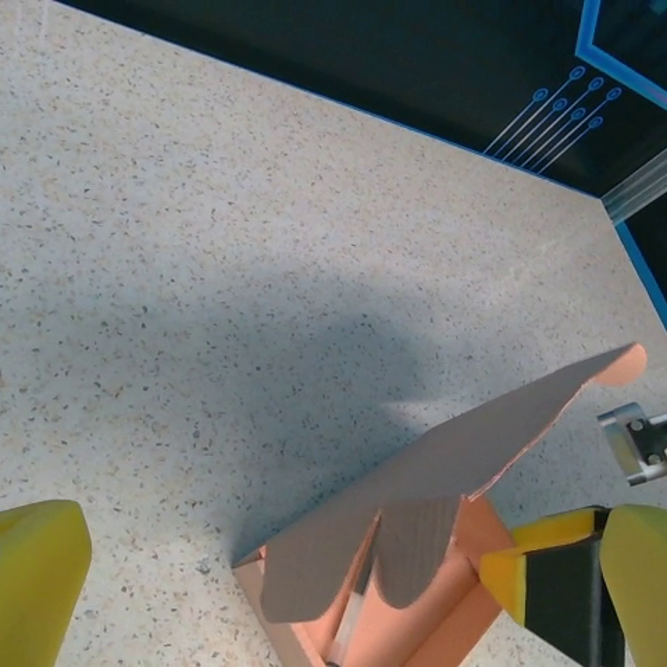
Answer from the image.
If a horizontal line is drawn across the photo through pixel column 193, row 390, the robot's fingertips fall below it.
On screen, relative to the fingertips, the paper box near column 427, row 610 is lower.
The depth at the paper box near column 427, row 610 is 333 millimeters.
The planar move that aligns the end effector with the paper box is 52 millimeters to the right and 232 millimeters down.
